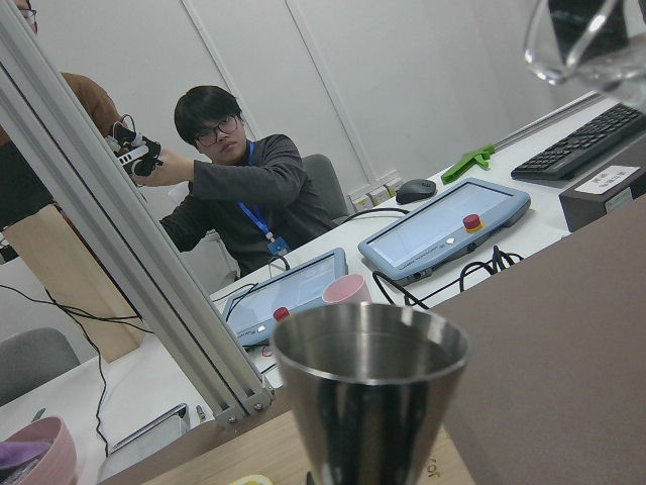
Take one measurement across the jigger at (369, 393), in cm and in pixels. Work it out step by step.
True size ~ 5.8 cm
Edge pixels: (287, 393), (451, 393)
Apparent size = 451 - 287 = 164 px
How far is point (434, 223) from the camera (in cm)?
92.1
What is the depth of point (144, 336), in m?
1.203
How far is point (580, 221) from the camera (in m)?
0.697
